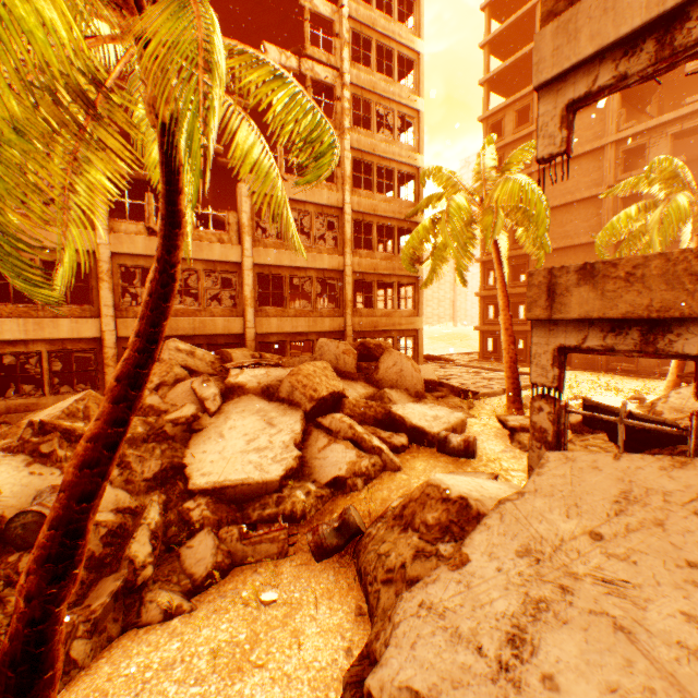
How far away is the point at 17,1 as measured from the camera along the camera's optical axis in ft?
7.77

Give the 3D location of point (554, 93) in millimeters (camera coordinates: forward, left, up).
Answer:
(4426, -2607, 3243)

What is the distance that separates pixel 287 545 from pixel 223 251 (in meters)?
11.8

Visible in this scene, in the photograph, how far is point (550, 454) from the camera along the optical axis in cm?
360

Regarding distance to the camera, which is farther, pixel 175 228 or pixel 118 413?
pixel 175 228

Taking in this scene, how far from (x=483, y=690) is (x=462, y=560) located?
84 centimetres

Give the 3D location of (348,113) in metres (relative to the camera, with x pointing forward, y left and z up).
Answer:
(16.89, 0.03, 11.37)

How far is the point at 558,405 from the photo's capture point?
463 cm

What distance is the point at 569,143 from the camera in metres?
4.36

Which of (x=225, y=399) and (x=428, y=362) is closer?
(x=225, y=399)

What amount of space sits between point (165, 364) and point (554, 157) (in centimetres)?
1174

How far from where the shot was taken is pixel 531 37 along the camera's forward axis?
2970 cm

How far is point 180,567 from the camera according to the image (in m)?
5.54

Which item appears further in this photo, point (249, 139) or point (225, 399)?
point (225, 399)

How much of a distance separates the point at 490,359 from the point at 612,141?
17.7 metres

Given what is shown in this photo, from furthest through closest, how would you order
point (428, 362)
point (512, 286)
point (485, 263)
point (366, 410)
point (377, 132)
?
point (485, 263) → point (512, 286) → point (428, 362) → point (377, 132) → point (366, 410)

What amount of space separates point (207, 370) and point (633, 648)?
12.7 metres

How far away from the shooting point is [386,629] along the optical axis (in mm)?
2488

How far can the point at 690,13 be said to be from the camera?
132 inches

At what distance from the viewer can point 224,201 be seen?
2533 centimetres

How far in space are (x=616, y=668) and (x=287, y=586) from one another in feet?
15.0

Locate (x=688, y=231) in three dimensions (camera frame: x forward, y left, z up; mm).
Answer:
(17141, -16685, 5758)

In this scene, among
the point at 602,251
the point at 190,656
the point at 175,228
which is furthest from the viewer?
the point at 602,251
